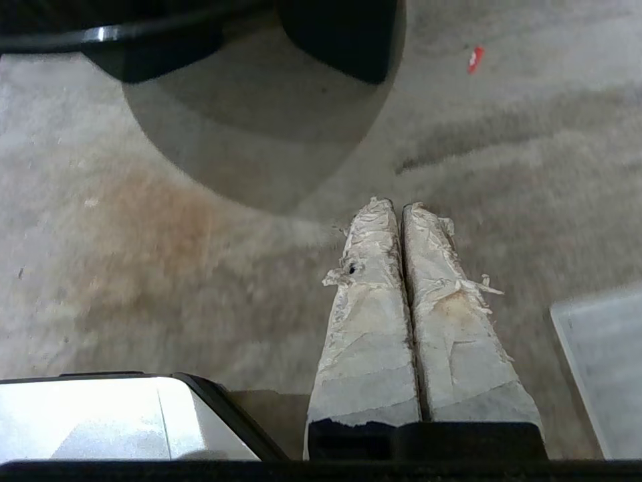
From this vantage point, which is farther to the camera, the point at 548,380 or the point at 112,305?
the point at 112,305

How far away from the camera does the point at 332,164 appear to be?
2.542 feet

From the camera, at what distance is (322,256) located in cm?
71.8

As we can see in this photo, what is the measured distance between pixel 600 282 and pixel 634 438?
0.22 m

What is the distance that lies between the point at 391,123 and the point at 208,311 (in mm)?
457

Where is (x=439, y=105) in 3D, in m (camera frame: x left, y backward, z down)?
(-0.218, -0.778, -0.250)

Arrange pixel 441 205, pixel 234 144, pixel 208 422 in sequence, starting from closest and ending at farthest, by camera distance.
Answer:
pixel 208 422, pixel 441 205, pixel 234 144

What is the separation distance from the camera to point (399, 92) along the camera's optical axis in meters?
0.80

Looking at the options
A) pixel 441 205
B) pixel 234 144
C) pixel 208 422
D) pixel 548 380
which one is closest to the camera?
pixel 208 422

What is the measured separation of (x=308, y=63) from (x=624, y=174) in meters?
0.61

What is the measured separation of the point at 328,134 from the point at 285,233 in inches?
8.12

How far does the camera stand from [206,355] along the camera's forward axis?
0.70 meters

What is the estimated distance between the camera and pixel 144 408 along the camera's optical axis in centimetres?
42.7

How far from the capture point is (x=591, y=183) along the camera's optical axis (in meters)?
0.68

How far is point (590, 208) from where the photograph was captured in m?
0.66

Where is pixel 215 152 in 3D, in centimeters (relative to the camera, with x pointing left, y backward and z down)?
(19.6, -82.9, -16.5)

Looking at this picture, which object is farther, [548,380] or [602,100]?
[602,100]

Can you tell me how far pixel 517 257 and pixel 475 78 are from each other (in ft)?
1.17

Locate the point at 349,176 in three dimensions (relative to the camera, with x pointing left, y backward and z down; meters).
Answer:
(-0.051, -0.760, -0.114)

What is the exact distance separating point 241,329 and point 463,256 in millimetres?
374

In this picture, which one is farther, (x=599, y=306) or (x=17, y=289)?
(x=17, y=289)

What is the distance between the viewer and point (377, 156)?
764 mm

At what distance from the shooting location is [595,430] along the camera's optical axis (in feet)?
1.82
